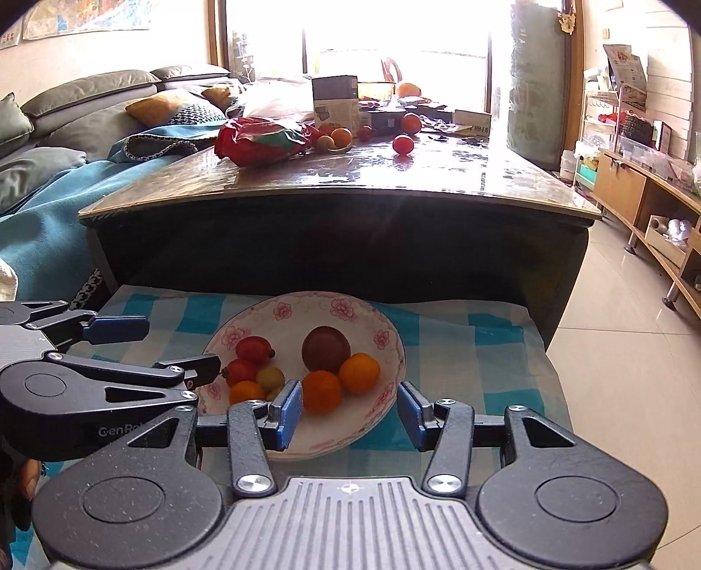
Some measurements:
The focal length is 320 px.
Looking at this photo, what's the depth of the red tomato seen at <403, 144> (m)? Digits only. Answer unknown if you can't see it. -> 0.372
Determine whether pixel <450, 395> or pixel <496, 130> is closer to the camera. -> pixel <450, 395>
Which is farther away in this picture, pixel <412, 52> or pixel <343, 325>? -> pixel <412, 52>
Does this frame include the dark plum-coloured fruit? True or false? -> True
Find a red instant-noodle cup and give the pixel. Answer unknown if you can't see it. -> unknown
